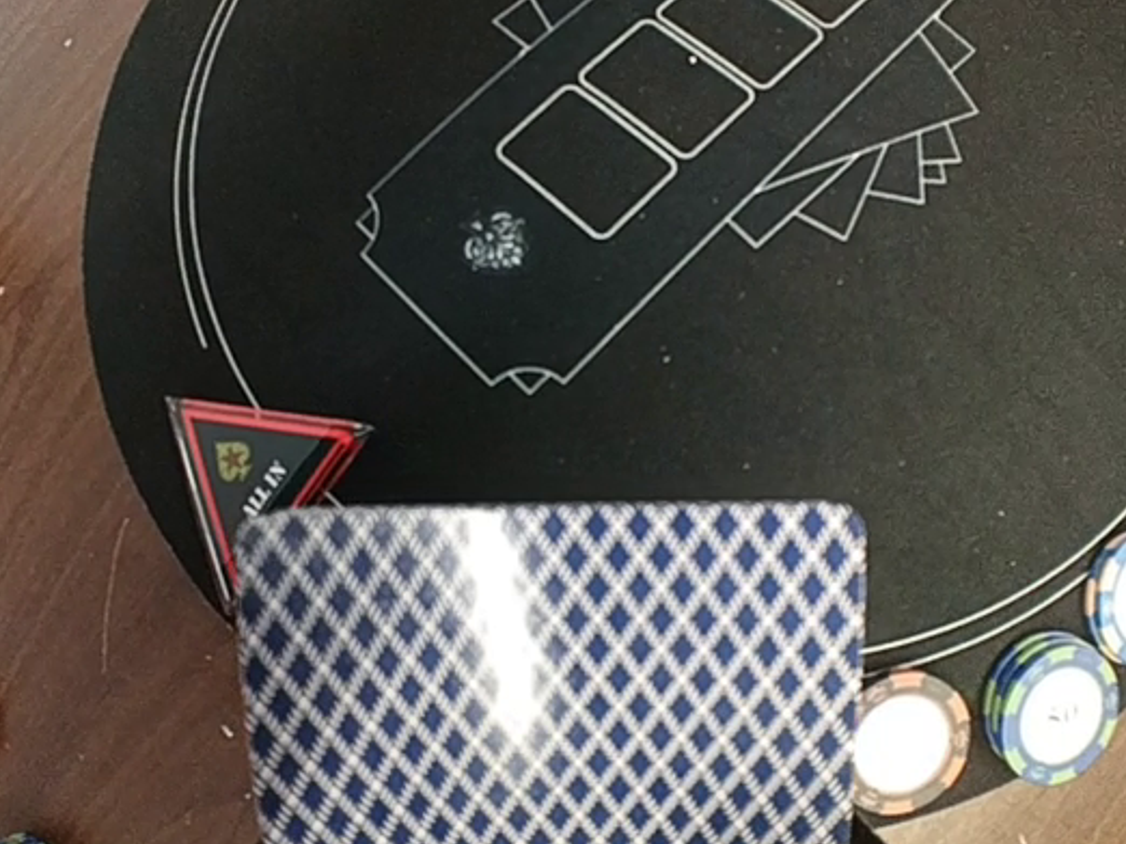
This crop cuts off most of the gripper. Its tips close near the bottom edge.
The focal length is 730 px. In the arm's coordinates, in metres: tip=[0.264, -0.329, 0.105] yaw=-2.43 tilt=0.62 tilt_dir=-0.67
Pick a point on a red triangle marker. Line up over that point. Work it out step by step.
Red triangle marker: pixel (253, 460)
Going straight down, the gripper lands at: (570, 803)
Gap right in the picture ~ -0.104 m
Gap up in the picture ~ 0.061 m
Picture right, in the arm's axes = (cos(yaw), sin(yaw)) = (cos(-2.43), sin(-2.43)) = (-0.757, -0.653)
Picture up, in the arm's axes = (-sin(yaw), cos(yaw)) = (0.653, -0.757)
Move = gap right * picture right + gap up * picture up = -0.104 * (-0.757, -0.653) + 0.061 * (0.653, -0.757) = (0.119, 0.022) m
New position = tip + move = (0.264, -0.329) + (0.119, 0.022) = (0.383, -0.307) m
Distance to move = sqrt(0.119**2 + 0.022**2) = 0.121 m
Lined up already (within 0.02 m)? 0.121 >= 0.02, so no
